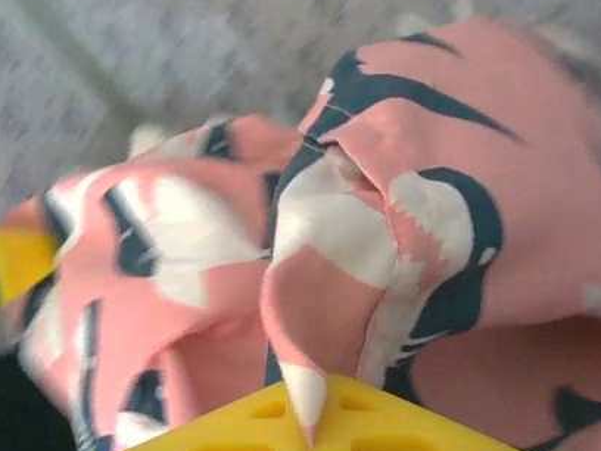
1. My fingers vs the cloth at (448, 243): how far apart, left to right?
0.026 m right
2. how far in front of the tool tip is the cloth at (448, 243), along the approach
0.025 m
